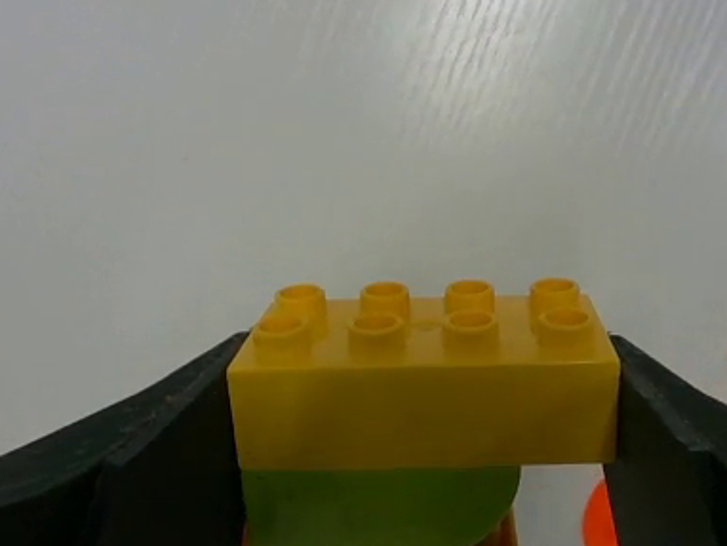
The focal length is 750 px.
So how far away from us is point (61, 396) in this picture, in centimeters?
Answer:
23.3
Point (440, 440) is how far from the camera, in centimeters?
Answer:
12.2
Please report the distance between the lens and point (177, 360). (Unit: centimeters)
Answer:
22.7
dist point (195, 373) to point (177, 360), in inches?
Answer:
4.2
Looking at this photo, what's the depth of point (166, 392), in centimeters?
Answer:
11.4
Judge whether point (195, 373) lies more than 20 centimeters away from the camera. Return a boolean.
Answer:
false
